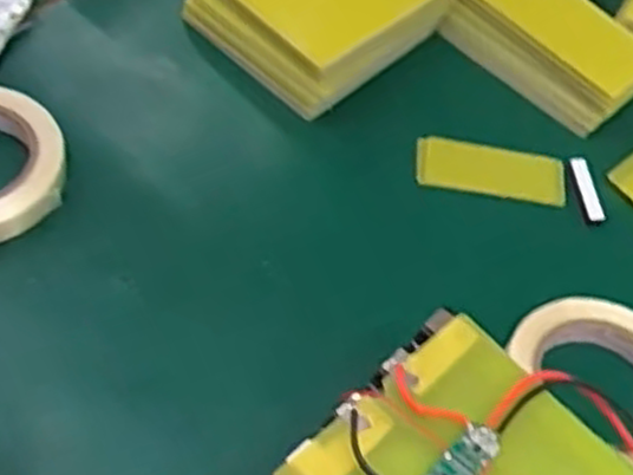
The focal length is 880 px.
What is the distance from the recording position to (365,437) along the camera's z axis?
0.405 meters

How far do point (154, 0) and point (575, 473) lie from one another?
44.1 centimetres

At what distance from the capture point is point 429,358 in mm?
434

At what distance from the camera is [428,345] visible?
439 mm

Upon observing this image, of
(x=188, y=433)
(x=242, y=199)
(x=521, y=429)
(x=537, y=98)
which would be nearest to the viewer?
(x=521, y=429)

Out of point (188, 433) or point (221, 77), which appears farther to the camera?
point (221, 77)

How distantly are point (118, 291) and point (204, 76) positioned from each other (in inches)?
7.63

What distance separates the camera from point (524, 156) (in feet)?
2.044

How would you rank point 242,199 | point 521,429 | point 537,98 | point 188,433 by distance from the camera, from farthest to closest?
point 537,98, point 242,199, point 188,433, point 521,429

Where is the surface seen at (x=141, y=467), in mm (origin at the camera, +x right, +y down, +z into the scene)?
(-93, 122, 467)

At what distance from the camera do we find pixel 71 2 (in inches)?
24.82

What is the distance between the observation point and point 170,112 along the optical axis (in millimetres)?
609

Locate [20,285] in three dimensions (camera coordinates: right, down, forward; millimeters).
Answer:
(-169, 27, 500)

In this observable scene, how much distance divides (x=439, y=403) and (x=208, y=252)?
0.197 meters

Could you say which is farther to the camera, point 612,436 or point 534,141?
point 534,141

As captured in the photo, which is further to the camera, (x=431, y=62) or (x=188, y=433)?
(x=431, y=62)

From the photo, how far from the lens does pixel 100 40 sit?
62.1 cm

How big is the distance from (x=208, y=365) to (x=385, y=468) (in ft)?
0.490

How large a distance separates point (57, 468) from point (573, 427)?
0.263 m

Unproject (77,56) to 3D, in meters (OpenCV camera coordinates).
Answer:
(-0.166, -0.126, 0.607)

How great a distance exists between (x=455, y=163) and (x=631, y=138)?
0.140 m

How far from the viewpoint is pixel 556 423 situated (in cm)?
42.7

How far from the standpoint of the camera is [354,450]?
0.401 m
